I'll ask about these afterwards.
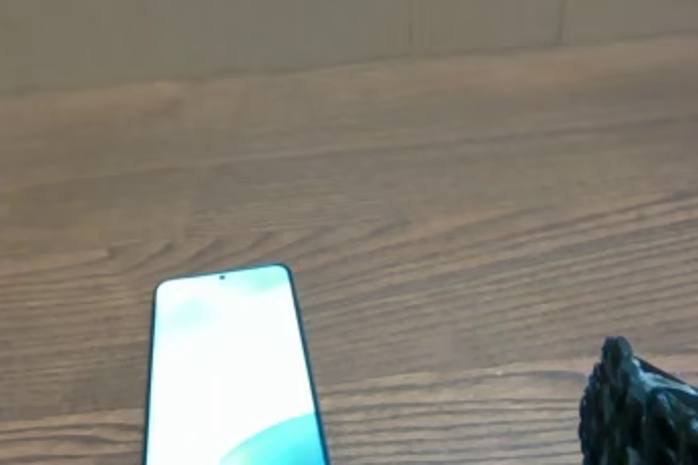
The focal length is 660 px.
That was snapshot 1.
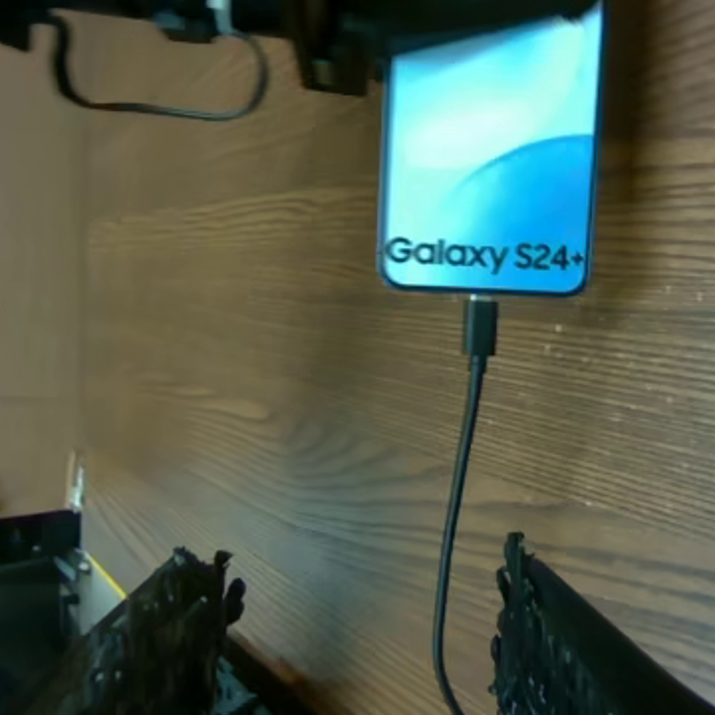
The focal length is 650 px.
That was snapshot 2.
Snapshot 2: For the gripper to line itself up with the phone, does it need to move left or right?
right
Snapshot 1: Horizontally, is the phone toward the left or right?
left
